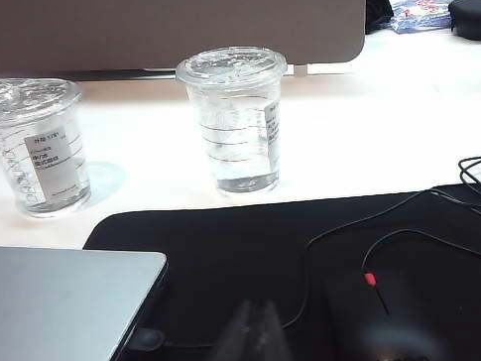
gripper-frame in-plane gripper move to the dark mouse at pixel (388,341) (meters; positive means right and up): +0.05, -0.13
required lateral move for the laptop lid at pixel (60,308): left
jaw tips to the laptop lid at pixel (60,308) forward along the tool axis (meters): 0.12
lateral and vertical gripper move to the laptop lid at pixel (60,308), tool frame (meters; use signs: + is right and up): -0.14, -0.15
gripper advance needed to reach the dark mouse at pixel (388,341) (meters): 0.09
